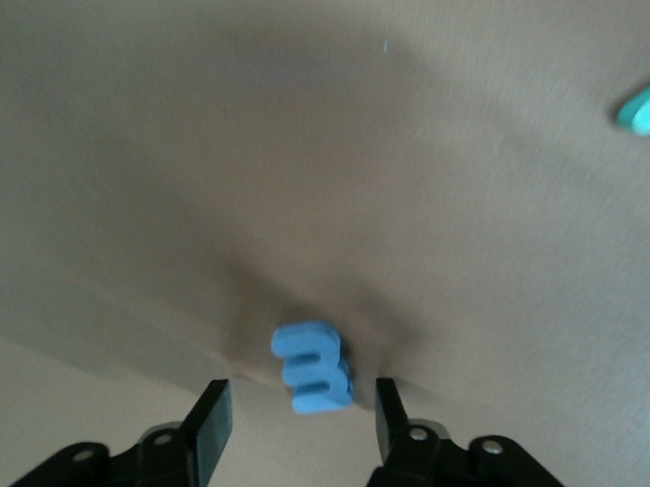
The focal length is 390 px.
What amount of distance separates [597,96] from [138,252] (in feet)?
0.504

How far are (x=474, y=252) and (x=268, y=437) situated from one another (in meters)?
0.117

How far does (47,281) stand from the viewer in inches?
5.75

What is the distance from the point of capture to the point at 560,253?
130 millimetres

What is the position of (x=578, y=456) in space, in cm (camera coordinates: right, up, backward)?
(10.5, -8.7, -16.3)

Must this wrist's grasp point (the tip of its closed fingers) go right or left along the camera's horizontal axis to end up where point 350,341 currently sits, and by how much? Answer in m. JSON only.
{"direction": "right", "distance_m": 0.019}

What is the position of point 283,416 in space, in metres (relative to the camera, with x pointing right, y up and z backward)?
(-0.019, -0.071, -0.165)

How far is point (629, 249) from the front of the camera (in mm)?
128

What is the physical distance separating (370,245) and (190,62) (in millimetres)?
78

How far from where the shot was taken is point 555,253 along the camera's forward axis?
0.427 ft

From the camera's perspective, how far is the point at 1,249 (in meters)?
0.142

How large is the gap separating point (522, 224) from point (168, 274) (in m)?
0.123

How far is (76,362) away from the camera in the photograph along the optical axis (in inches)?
6.32

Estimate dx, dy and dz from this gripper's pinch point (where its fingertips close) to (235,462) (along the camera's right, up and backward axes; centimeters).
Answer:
(-3.2, -3.5, -1.3)

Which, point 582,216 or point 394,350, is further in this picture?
point 394,350

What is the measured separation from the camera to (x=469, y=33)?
10.7 centimetres

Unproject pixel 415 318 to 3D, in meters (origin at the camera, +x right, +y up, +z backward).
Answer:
(0.032, -0.025, -0.143)

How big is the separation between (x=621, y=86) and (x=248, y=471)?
0.663 feet

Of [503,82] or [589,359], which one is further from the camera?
[589,359]

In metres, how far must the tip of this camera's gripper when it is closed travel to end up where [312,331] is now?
0.039

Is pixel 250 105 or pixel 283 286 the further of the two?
pixel 283 286

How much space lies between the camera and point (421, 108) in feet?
0.379

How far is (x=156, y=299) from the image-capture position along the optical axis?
0.480 feet

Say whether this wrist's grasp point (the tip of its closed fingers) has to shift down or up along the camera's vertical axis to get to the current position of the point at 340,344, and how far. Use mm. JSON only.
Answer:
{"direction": "up", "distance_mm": 26}

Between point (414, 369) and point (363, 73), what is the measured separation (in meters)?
0.107
